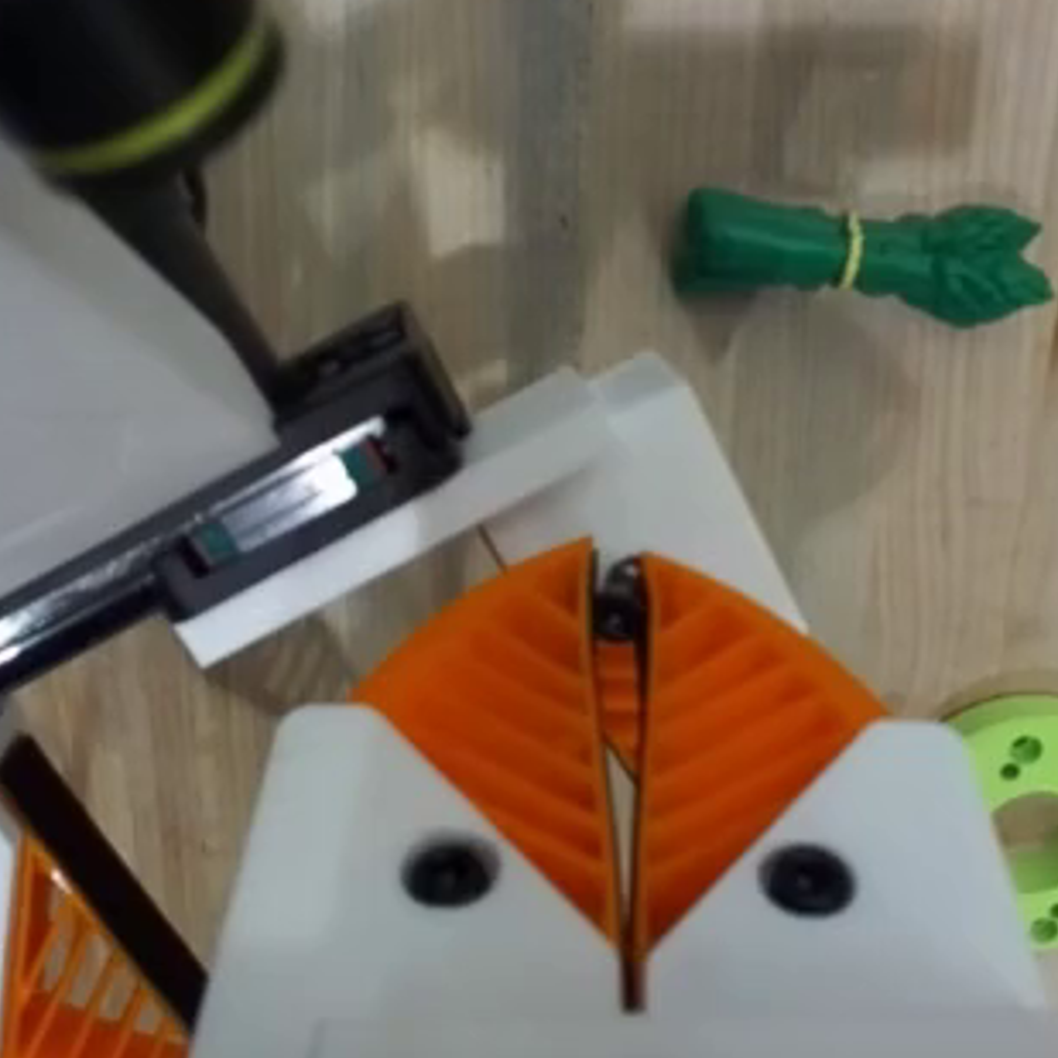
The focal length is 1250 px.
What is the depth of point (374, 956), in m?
0.12
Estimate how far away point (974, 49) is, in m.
0.34
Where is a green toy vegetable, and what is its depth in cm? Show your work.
Pixel: (933, 258)
Edges: (680, 248), (1043, 270)
Size in the image = sqrt((1043 - 680)^2 + (270 - 248)^2) = 364 px
Real size: about 10.0 cm
Depth = focal length * real size / size in the image = 1250 * 10.0 / 364 = 34.3 cm
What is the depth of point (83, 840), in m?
0.23
